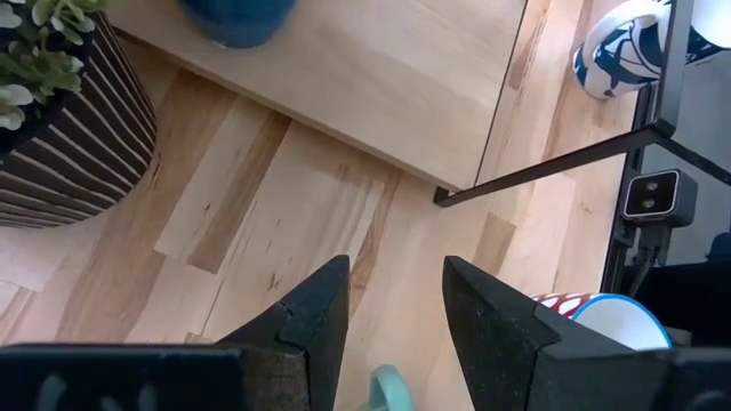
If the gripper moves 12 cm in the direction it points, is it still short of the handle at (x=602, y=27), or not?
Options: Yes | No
Yes
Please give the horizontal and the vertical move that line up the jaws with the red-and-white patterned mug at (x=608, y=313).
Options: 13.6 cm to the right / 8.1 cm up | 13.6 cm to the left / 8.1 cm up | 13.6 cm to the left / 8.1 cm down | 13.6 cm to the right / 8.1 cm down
13.6 cm to the right / 8.1 cm down
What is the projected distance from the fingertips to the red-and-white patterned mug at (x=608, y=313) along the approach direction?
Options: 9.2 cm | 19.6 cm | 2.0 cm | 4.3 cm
9.2 cm
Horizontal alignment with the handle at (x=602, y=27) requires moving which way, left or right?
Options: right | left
right
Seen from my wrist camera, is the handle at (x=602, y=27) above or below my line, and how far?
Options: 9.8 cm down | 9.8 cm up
9.8 cm up
